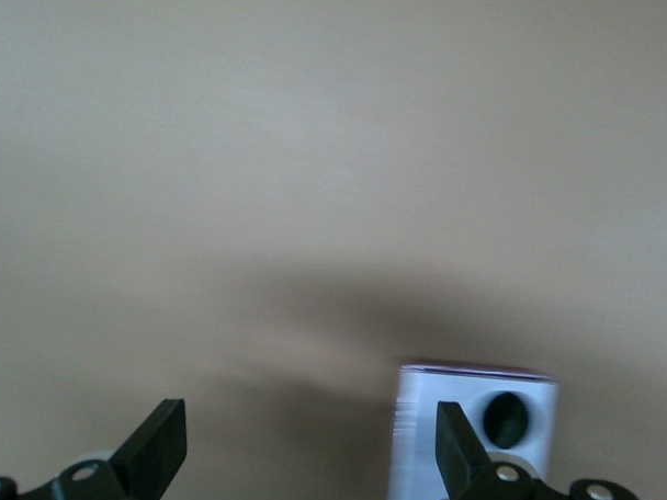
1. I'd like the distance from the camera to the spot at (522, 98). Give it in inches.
8.6
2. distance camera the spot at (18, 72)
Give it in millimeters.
231
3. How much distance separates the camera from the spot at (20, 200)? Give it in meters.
0.237
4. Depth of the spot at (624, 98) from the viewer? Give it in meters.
0.216
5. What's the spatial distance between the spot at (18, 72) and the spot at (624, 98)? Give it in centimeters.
32.2
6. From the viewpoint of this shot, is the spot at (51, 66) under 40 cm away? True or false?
True.
